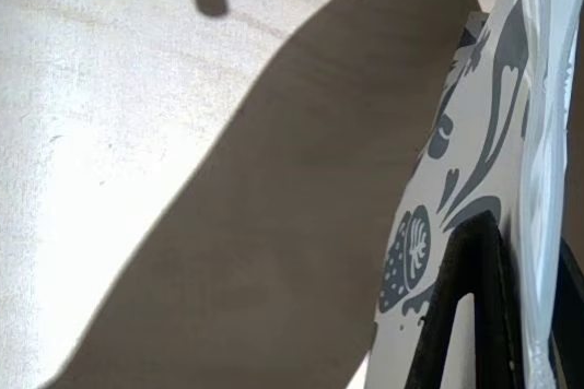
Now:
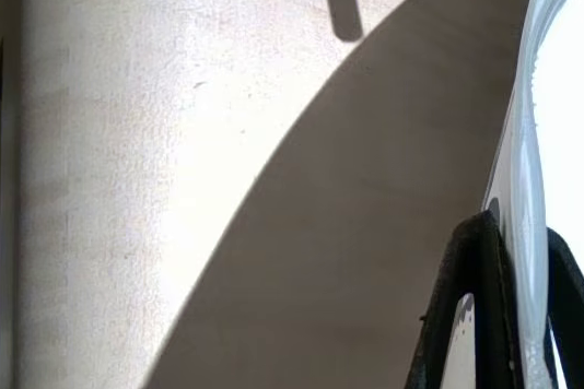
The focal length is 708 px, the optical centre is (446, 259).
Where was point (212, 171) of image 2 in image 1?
[70, 221]
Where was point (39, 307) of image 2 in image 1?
out of view
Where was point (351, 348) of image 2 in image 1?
[212, 384]
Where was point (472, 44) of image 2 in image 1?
[351, 79]
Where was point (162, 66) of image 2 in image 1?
[18, 119]
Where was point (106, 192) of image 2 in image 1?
out of view
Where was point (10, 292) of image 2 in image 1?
out of view
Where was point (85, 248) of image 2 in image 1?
out of view
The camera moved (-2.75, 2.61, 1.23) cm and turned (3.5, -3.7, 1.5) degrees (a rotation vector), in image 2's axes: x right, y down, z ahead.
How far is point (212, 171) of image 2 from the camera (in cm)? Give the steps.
In image 1: (70, 221)
Lens distortion: small
Corrected for the turn = (70, 221) rotated by (-3.5, 3.7, -1.5) degrees = (127, 274)
Parallax in y = 274 − 171 = 103 px
Pixels from centre = 274 − 259 = 15 px
Depth = (focal length × move down − pixels from centre × move ahead) ÷ parallax = (708 × 2.61 − 15 × 1.23) ÷ 103 = (1847.88 − 18.45) ÷ 103 = 1829.43 ÷ 103 = 17.8 cm
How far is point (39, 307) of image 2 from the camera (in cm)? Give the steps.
In image 1: out of view, so can't triangulate
Estimated depth ≈ 16.4 cm
